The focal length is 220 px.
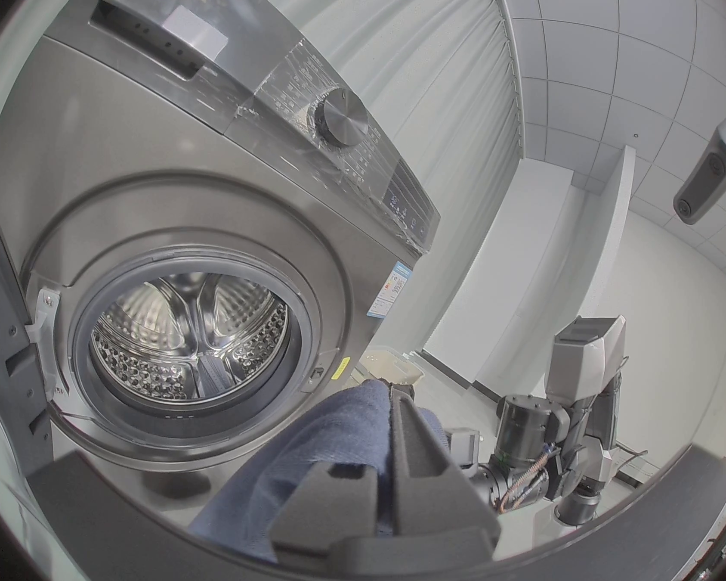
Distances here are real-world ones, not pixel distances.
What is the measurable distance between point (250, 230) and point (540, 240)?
9.220ft

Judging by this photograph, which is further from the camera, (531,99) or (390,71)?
(531,99)

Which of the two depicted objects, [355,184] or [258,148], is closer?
[258,148]

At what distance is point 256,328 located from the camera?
591 millimetres

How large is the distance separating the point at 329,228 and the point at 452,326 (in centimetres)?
243.5

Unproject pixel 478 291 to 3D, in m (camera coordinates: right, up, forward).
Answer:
(1.287, -0.027, 2.308)

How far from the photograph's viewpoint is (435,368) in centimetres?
240.8

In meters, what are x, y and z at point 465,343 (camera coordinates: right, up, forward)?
(1.135, -0.604, 2.310)

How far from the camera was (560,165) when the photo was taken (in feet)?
6.108

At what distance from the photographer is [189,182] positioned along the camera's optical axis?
0.146 m

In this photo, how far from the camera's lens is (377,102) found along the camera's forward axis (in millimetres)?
726

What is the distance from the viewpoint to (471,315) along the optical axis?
91.14 inches

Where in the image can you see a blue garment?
[312, 447]

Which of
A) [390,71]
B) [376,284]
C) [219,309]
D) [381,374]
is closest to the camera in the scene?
[376,284]

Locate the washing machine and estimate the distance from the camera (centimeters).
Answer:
(223,194), 17.1 centimeters

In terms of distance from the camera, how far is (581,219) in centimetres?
182.5

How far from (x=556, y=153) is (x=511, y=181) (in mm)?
662

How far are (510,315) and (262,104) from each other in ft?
8.650

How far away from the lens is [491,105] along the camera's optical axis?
1.212 meters
